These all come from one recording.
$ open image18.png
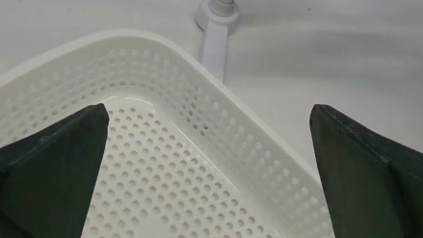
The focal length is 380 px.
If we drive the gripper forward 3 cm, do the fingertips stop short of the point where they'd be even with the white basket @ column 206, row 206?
Yes.

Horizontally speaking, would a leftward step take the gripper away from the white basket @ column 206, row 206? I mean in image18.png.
No.

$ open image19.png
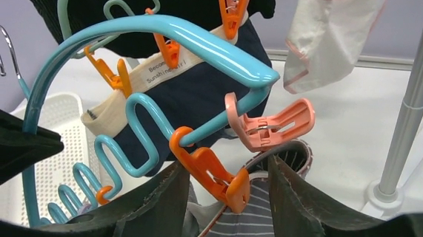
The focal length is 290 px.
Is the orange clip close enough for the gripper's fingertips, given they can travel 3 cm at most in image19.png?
Yes.

